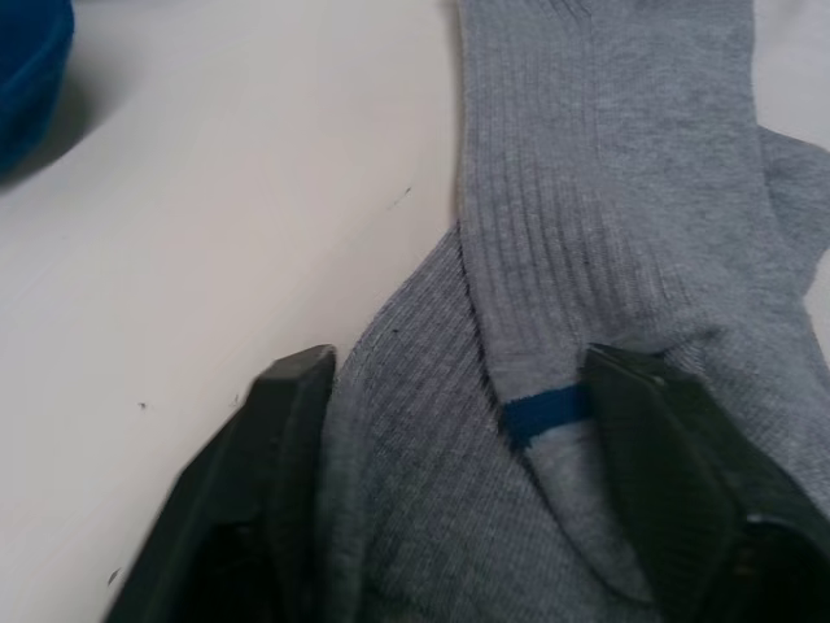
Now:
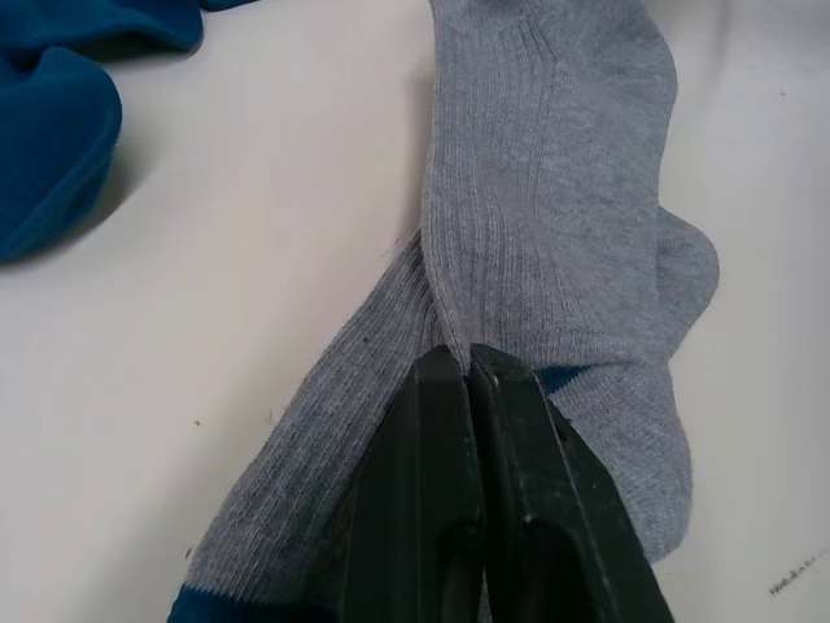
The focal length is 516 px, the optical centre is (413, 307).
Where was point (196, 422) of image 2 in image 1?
[141, 401]
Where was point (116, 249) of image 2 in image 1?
[66, 190]
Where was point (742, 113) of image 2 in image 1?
out of view
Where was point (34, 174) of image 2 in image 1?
out of view
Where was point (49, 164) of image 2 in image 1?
out of view
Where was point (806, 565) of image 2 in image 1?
out of view
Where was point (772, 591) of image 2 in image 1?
out of view
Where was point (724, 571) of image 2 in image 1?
out of view
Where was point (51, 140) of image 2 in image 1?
out of view
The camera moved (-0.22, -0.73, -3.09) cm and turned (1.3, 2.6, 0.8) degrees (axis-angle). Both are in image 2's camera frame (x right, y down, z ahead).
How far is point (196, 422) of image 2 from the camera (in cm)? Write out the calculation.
In image 1: (141, 401)
Lens distortion: small
With the camera's turn undone = (141, 401) rotated by (-1.3, -2.6, -0.8) degrees = (110, 420)
Shift in x = 110 - 196 = -86 px
Pixels from centre = 110 - 413 = -303 px
Depth = (focal length · move right - pixels from centre · move ahead) / shift = (516 · (-0.22) - (-303) · (-3.09)) / (-86) = (-113.52 - 936.27) / (-86) = -1049.79 / (-86) = 12.2 cm
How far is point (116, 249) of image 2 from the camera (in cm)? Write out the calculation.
In image 1: (66, 190)
Lens distortion: small
With the camera's turn undone = (66, 190) rotated by (-1.3, -2.6, -0.8) degrees = (31, 204)
Shift in x = 31 - 116 = -85 px
Pixels from centre = 31 - 413 = -382 px
Depth = (focal length · move right - pixels from centre · move ahead) / shift = (516 · (-0.22) - (-382) · (-3.09)) / (-85) = (-113.52 - 1180.38) / (-85) = -1293.9 / (-85) = 15.2 cm
